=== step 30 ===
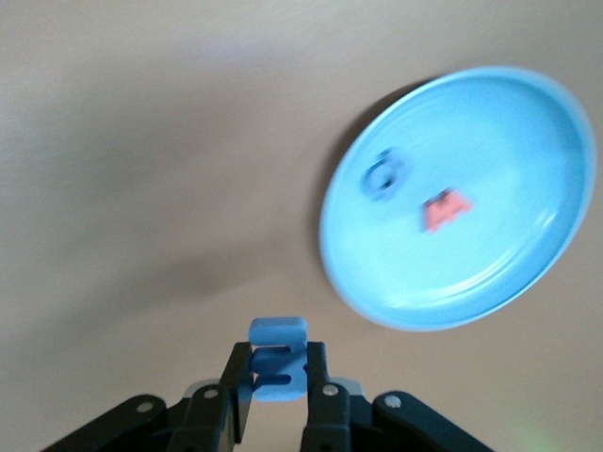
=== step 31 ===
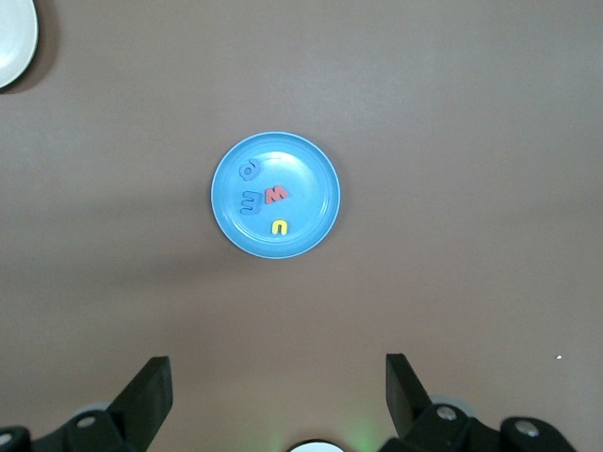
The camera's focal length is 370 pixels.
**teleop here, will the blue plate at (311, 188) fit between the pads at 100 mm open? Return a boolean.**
False

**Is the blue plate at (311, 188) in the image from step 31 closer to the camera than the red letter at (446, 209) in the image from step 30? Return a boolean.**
False

